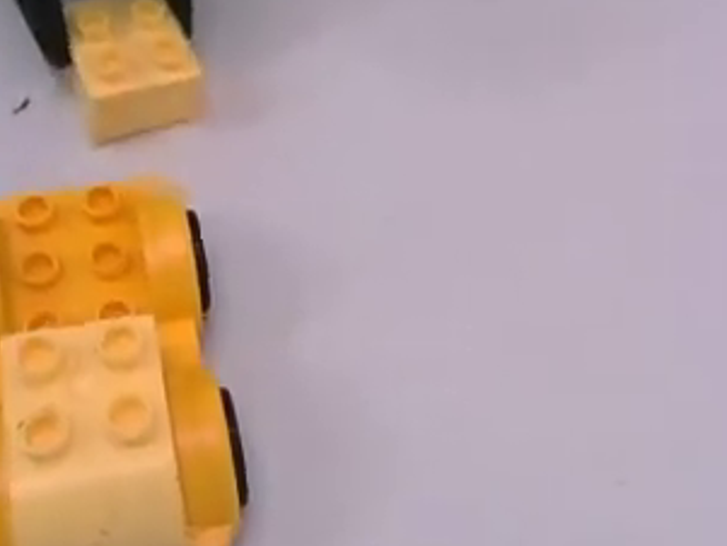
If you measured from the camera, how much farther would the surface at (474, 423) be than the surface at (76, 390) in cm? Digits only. 5.0
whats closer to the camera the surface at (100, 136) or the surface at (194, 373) surface at (194, 373)
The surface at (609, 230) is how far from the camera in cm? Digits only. 27.3
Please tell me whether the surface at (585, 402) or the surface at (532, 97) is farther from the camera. surface at (532, 97)
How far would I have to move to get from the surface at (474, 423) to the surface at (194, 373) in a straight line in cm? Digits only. 7.3
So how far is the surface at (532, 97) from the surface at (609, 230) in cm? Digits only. 5.0
